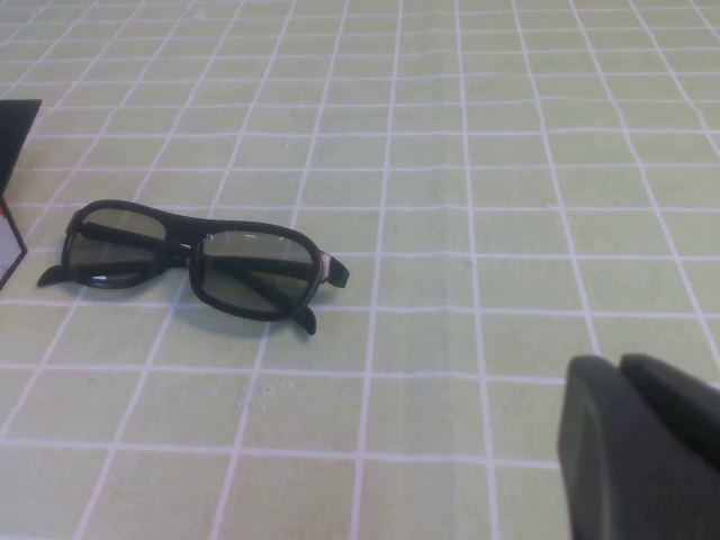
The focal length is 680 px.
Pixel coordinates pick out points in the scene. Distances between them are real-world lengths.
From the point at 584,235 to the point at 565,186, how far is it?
0.044m

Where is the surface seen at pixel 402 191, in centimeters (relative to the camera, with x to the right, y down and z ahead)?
(2.5, -5.3, 38.8)

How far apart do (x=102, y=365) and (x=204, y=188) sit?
0.452ft

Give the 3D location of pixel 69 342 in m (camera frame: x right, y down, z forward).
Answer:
(-0.132, 0.027, 0.315)

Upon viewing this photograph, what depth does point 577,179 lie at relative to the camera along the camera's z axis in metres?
0.388

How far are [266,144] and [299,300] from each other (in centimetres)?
16.7

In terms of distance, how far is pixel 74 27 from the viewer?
1.993 feet

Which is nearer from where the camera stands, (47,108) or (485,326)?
(485,326)

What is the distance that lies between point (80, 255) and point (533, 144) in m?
0.266

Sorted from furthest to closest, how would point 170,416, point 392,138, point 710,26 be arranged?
point 710,26 → point 392,138 → point 170,416

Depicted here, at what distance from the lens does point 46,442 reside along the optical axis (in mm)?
275

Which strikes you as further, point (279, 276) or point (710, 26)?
point (710, 26)

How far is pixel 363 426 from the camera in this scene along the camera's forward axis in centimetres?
27.1

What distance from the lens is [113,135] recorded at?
457 millimetres

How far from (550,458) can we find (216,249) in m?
0.171

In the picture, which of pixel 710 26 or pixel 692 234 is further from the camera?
pixel 710 26

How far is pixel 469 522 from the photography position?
23.9cm

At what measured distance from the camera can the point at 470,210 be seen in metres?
0.371

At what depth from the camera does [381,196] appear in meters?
0.386

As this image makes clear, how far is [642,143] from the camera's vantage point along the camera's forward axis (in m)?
0.411

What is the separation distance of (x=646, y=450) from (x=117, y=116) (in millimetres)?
476

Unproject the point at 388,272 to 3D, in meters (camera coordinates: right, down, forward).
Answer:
(0.015, -0.006, 0.338)

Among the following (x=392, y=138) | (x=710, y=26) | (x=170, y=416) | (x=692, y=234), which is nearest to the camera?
(x=170, y=416)
